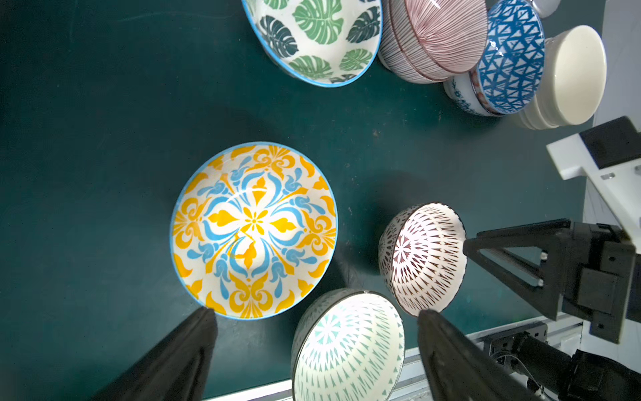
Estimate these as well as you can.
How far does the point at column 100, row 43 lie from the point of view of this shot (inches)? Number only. 6.3
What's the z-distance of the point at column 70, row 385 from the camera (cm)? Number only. 16.3
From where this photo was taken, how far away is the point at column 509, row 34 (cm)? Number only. 27.9
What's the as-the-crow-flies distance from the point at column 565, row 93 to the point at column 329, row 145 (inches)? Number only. 12.5
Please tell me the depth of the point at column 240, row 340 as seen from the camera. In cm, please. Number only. 21.1
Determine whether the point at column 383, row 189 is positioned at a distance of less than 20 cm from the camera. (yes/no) no
